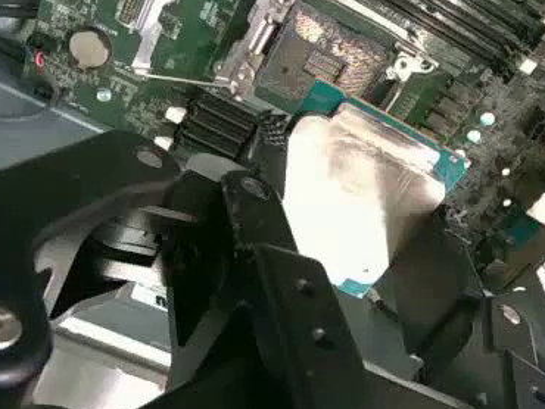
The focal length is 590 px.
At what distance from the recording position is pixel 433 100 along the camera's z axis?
1.047 ft

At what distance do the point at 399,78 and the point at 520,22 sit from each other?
6.6 cm

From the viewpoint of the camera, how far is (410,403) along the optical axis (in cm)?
8.3

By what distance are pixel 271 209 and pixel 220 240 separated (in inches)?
0.46

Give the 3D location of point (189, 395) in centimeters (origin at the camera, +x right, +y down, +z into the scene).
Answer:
(-1.0, 2.3, 7.1)

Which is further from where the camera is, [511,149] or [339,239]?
[511,149]

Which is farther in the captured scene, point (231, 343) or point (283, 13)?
point (283, 13)

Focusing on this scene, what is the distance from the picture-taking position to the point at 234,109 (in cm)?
33.1

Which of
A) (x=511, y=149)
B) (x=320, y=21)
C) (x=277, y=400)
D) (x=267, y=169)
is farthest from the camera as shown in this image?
(x=511, y=149)

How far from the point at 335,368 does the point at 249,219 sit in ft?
0.118

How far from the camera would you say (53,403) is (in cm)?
38.2

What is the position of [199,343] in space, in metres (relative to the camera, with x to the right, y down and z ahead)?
(-0.012, 0.023, 0.096)

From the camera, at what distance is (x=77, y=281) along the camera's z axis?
106 mm

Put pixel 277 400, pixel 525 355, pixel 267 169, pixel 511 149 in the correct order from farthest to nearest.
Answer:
pixel 511 149 → pixel 267 169 → pixel 525 355 → pixel 277 400

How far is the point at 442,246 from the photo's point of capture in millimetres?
137

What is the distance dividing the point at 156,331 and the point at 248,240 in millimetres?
162

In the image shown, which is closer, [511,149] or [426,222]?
[426,222]

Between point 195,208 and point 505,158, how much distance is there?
271mm

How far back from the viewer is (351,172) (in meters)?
0.141

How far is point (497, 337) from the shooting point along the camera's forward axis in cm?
10.6

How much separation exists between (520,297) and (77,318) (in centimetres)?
23.9

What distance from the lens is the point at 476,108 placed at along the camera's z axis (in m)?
0.319

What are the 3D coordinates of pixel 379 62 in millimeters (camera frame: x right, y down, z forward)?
(56, -75, 307)
